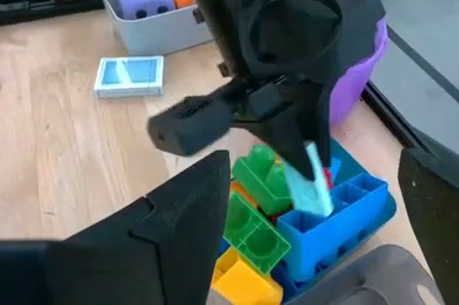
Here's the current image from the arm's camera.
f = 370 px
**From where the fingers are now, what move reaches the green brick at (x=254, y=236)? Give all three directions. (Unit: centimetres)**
2.9 centimetres to the left, 15.1 centimetres down, 14.5 centimetres forward

